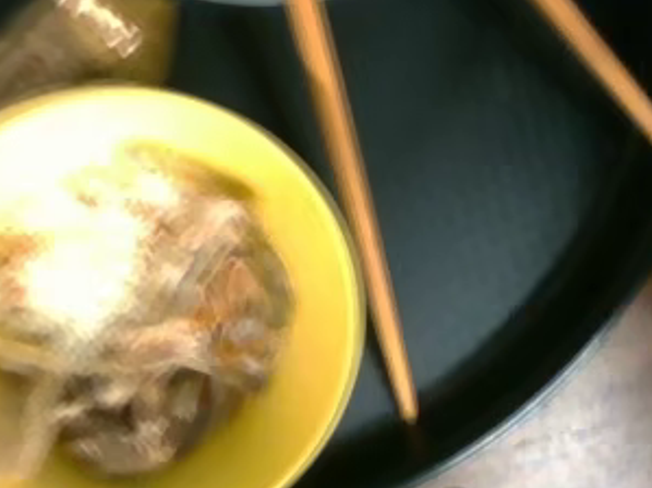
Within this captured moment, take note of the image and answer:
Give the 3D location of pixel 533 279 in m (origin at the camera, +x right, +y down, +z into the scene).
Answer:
(0.074, 0.013, 0.258)

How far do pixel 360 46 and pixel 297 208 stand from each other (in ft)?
0.233

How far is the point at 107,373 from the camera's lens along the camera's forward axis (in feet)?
0.636

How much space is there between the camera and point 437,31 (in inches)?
9.40

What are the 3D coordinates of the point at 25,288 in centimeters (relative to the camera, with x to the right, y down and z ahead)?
(-8.3, 1.2, 19.3)

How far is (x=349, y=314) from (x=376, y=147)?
0.239 feet

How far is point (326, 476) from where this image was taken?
23.9cm

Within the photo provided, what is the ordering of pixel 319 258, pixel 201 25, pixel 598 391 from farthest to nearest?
pixel 598 391 > pixel 201 25 > pixel 319 258

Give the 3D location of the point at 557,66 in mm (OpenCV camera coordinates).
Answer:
(80, -61, 251)

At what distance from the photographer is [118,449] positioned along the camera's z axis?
19.3 centimetres

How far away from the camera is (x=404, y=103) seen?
0.783 feet

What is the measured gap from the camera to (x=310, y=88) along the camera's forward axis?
0.754ft

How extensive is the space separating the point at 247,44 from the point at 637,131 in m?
0.144

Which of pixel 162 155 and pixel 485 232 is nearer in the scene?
pixel 162 155

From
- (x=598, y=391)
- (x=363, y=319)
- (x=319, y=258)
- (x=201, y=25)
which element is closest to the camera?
(x=319, y=258)

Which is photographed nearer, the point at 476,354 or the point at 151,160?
the point at 151,160

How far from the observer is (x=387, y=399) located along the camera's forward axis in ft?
0.814

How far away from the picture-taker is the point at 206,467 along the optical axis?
7.84 inches

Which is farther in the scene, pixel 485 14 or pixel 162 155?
pixel 485 14

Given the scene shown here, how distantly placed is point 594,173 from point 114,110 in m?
0.172

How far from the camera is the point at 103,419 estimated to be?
0.194 metres

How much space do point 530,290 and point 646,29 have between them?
101 millimetres

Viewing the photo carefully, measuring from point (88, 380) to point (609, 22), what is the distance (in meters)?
0.211
